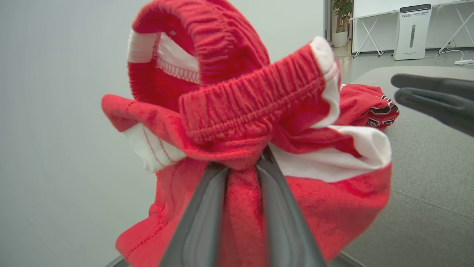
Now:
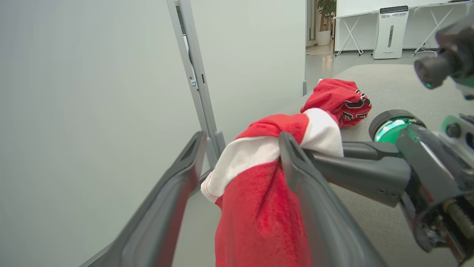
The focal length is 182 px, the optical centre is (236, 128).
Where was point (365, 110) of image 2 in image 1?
[392, 117]
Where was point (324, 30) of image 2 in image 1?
[341, 32]
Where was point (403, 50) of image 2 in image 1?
[427, 50]
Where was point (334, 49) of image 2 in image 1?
[352, 50]
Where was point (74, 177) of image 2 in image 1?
[103, 181]
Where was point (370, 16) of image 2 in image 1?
[390, 16]
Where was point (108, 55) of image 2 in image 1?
hidden
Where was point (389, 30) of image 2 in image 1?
[411, 30]
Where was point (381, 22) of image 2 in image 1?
[402, 21]
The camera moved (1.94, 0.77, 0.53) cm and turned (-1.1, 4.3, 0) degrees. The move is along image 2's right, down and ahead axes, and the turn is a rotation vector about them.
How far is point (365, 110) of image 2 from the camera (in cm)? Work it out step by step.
Match in image 1: (392, 117)
Lens distortion: small
With the camera's turn undone = (392, 117) rotated by (1.1, -4.3, 0) degrees = (370, 114)
Parallax in x = 370 − 365 = 5 px, too small to triangulate
Depth by eye ≈ 40.0 cm
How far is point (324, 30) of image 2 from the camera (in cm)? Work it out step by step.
Match in image 1: (341, 32)
Lens distortion: small
With the camera's turn undone = (341, 32) rotated by (1.1, -4.3, 0) degrees = (324, 31)
Parallax in y = 31 − 30 = 1 px, too small to triangulate
Depth by eye ≈ 425.7 cm
